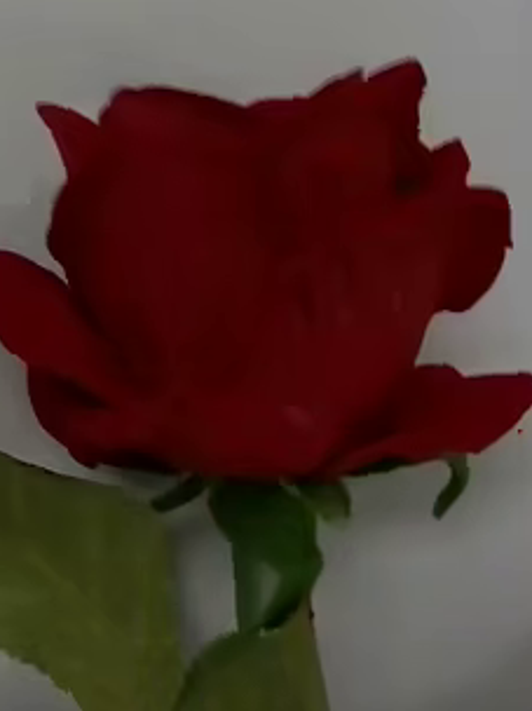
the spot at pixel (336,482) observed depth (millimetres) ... 154
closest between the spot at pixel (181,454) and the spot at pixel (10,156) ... spot at pixel (181,454)
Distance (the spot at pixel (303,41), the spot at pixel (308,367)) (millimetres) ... 92
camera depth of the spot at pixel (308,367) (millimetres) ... 136
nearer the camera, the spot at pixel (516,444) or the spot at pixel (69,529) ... spot at pixel (69,529)
